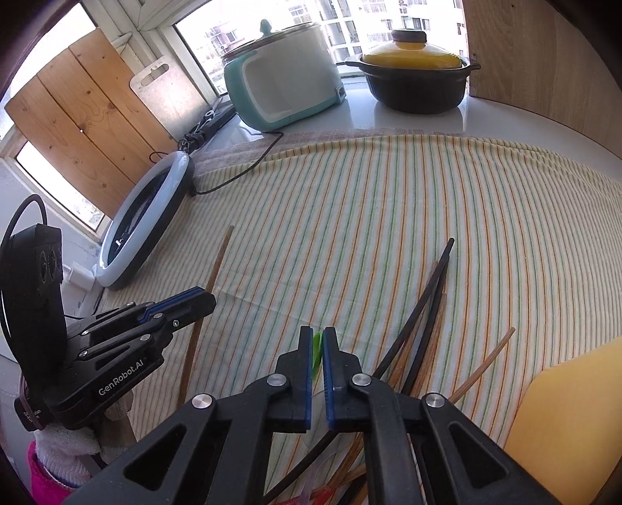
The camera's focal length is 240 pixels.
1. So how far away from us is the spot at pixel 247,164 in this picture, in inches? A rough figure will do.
11 in
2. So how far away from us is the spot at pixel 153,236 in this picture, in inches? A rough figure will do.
9 in
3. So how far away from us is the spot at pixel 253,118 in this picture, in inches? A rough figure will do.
11 in
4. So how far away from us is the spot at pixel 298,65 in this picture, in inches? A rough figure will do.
10 in
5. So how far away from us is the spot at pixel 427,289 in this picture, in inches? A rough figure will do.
6 in
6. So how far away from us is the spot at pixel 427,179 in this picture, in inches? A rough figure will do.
8 in
